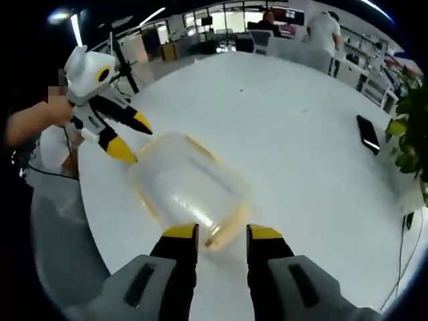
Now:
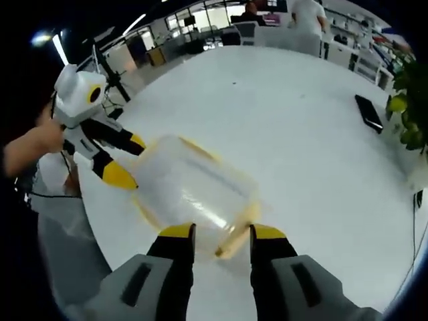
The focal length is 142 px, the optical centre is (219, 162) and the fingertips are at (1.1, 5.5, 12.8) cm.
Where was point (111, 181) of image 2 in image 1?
[114, 154]
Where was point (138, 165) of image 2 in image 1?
[141, 155]
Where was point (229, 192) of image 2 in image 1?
[224, 193]
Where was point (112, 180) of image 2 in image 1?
[115, 153]
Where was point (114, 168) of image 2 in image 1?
[118, 143]
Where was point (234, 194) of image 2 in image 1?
[229, 195]
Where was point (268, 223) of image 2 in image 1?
[263, 224]
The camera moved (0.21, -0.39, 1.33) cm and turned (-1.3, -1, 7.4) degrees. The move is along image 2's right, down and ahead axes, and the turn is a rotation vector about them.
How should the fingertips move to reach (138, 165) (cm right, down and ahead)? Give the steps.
In image 1: (141, 155)
Lens distortion: too large to triangulate
Depth by eye: about 28.7 cm
Right of the camera: about -18.6 cm
Down from the camera: about 0.6 cm
Offset = (right, down, depth) - fingertips = (-18.6, 0.6, 28.7) - (1.1, 5.5, 12.8) = (-19.7, -4.9, 15.9) cm
Between the fingers? no
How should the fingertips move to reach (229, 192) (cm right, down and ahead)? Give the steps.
In image 1: (224, 193)
Lens distortion: small
With the camera's turn undone = (224, 193) rotated by (1.3, 1, -7.4) degrees = (230, 189)
Parallax in y = 189 - 192 = -3 px, too small to triangulate
Depth by eye: about 18.9 cm
Right of the camera = (x - centre x) * depth / focal length = (229 - 219) * 18.9 / 142 = 1.3 cm
Down from the camera = (y - centre y) * depth / focal length = (192 - 162) * 18.9 / 142 = 4.0 cm
Offset = (right, down, depth) - fingertips = (1.3, 4.0, 18.9) - (1.1, 5.5, 12.8) = (0.2, -1.5, 6.1) cm
Between the fingers? no
